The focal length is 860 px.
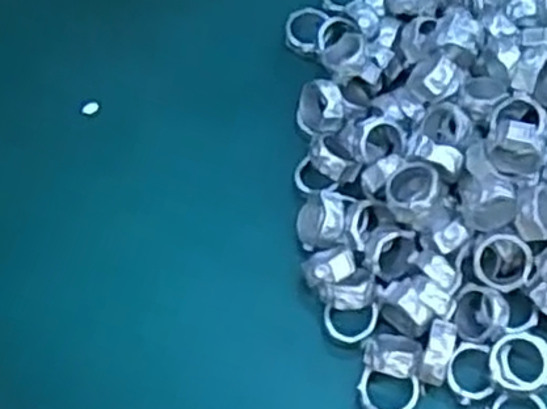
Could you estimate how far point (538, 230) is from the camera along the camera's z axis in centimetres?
30.9

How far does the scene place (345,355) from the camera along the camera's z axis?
33.1 centimetres

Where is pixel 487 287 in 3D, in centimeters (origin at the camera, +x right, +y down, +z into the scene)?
(8.1, 3.1, 32.3)

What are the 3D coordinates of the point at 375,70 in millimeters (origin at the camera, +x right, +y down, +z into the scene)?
(44, -58, 365)

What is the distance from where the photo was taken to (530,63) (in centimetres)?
32.7

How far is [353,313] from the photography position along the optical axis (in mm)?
336

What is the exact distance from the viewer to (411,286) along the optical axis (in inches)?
12.69

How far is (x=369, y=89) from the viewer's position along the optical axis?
1.203 ft

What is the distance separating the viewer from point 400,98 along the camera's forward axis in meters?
0.354

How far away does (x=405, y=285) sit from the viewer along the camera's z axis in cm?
32.5

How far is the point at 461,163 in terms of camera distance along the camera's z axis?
1.073ft
